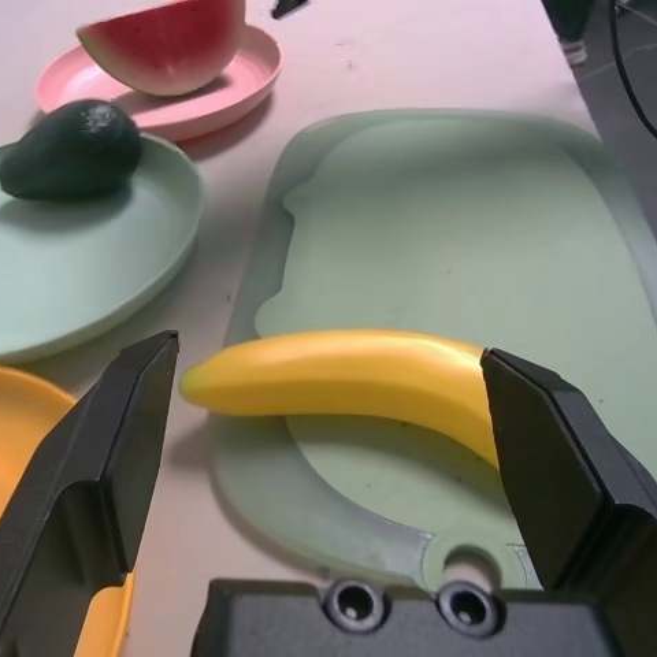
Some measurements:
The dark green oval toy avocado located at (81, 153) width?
0.079 m
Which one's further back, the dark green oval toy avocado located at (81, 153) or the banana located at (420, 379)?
the dark green oval toy avocado
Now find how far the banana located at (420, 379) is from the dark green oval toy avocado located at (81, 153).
0.243 m
